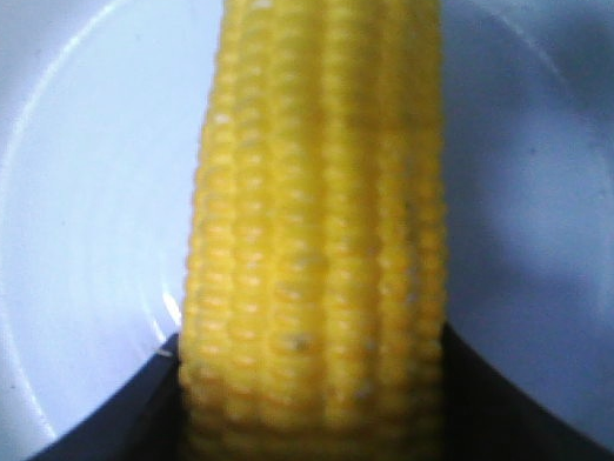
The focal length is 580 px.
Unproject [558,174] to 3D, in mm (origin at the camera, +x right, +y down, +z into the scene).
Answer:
(56, -12, 129)

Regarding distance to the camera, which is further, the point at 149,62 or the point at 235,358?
the point at 149,62

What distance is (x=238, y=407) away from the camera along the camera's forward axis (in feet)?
0.29

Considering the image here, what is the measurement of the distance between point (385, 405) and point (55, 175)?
0.365 feet

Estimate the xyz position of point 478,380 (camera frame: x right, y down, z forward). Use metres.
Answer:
(0.026, 0.023, 0.090)

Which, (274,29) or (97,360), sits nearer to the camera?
(274,29)

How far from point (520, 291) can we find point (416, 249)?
5.2 cm

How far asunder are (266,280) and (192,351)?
1.8 cm

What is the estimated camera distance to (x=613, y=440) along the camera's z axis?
0.405ft

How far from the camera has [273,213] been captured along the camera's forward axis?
9.1 centimetres

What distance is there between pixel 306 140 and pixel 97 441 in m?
0.05

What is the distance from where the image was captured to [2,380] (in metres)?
0.15

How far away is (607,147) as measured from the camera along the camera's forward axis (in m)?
0.12

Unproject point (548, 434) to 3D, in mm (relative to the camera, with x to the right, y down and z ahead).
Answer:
(31, 26, 76)

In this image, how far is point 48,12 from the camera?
14.5 centimetres

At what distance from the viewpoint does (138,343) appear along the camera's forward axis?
0.493 ft

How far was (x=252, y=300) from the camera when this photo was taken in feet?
0.29

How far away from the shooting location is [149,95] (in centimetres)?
15.0

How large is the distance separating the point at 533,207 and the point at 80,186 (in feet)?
0.37

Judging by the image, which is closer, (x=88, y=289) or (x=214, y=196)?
(x=214, y=196)

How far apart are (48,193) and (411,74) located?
0.344ft
